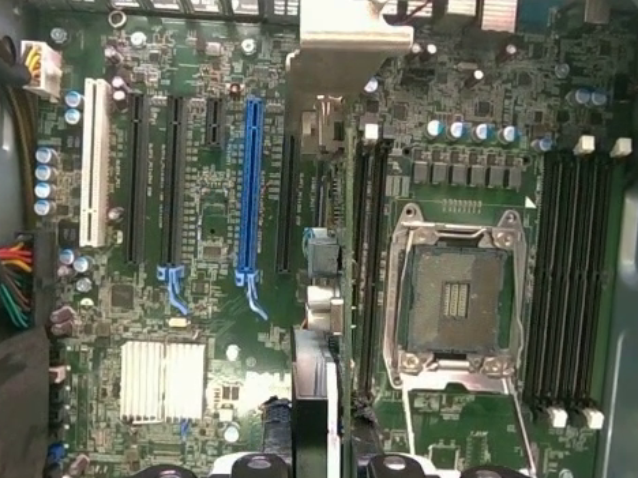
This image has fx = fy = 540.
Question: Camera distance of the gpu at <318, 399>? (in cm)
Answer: 12.8 centimetres or so.

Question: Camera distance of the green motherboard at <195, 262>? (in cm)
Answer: 29.3 centimetres or so.

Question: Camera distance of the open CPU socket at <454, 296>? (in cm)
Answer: 29.7 centimetres or so.

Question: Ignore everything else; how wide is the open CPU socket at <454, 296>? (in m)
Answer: It measures about 0.076 metres.

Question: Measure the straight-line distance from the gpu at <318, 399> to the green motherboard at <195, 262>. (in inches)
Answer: Straight line: 7.0 inches.

